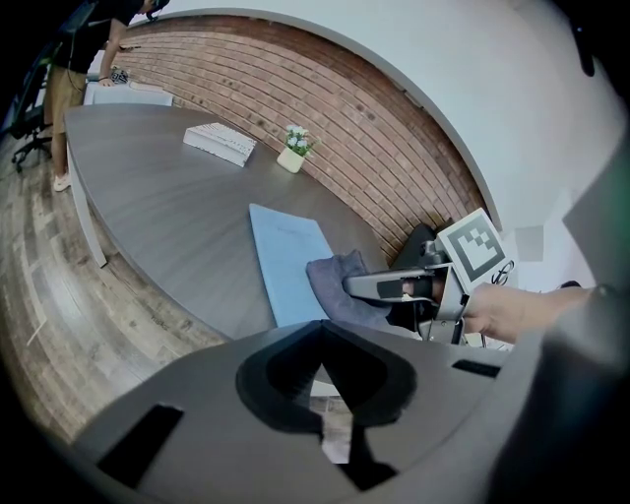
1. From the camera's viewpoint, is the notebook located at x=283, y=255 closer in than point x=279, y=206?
yes
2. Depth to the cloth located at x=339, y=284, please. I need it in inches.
7.4 in
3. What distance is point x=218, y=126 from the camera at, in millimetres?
354 mm
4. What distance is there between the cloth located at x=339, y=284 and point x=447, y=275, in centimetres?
12.3 cm
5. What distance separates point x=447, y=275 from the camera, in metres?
0.113 m
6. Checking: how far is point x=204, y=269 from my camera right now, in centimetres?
12.6 cm
